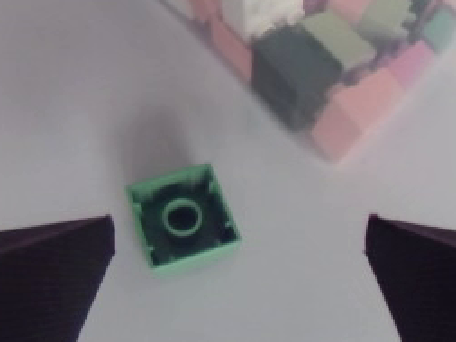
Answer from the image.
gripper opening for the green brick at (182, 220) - 1.3 in
